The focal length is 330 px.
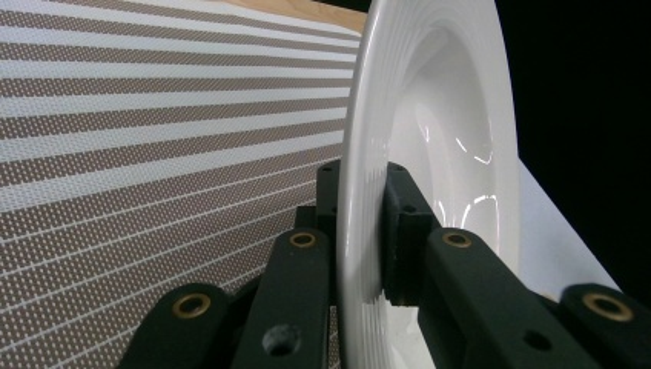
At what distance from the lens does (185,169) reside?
184mm

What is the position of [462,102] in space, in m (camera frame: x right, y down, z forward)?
(0.076, -0.045, 0.183)

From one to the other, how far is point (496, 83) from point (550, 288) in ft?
0.921

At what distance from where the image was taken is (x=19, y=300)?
0.121 metres

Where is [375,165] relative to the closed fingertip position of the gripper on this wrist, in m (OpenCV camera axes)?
(0.003, -0.007, -0.024)

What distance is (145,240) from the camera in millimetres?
155

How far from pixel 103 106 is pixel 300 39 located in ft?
0.658

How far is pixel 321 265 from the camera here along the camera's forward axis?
6.8 centimetres

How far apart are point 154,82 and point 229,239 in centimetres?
10.8

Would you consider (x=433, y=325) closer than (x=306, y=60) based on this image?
Yes

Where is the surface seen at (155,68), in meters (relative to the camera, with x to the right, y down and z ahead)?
(-0.107, -0.073, 0.208)

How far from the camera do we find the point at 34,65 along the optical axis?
0.548 feet

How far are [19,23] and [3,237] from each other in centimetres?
12.0

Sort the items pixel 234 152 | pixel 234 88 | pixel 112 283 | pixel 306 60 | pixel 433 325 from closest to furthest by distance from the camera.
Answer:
1. pixel 433 325
2. pixel 112 283
3. pixel 234 152
4. pixel 234 88
5. pixel 306 60

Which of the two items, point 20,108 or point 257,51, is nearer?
point 20,108

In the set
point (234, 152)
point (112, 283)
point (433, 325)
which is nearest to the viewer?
point (433, 325)

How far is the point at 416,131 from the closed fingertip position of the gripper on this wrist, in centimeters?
8.1

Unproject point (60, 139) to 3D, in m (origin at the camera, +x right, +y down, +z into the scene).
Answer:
(-0.125, -0.022, 0.156)

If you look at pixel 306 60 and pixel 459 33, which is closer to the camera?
pixel 459 33

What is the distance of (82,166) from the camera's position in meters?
0.155

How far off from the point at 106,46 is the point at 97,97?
0.040 m

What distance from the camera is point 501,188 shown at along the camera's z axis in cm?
20.9

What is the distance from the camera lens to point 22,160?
0.143 metres

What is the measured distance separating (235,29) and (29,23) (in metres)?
0.134

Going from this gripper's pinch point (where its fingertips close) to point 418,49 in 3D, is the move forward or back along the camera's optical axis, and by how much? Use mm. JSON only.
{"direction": "forward", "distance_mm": 27}

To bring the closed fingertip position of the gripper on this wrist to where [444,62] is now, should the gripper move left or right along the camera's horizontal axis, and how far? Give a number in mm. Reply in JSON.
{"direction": "right", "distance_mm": 49}

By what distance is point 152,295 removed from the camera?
0.146 m
